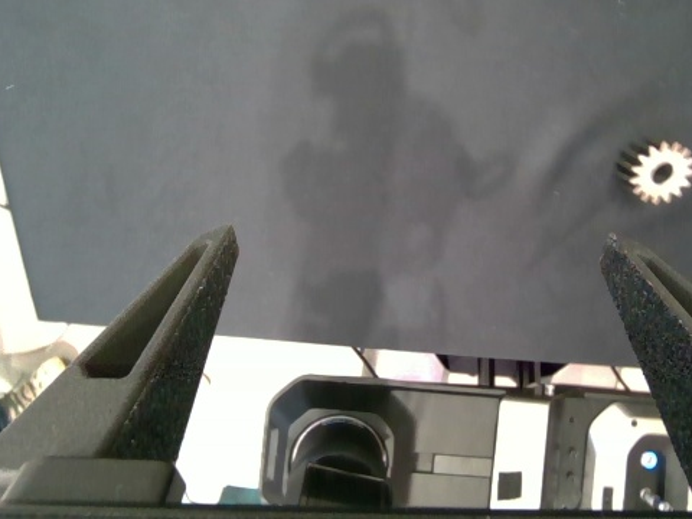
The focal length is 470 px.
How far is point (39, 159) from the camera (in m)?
0.328
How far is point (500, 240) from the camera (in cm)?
36.1
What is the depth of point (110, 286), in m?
0.370
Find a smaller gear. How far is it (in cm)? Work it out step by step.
Position in the image: (658, 166)
Edge pixels: (631, 185), (690, 155)
Apparent size = sqrt((690 - 631)^2 + (185 - 155)^2) = 66 px
True size: about 4.4 cm
Depth = focal length * true size / apparent size = 470 * 4.4 / 66 = 31.3 cm
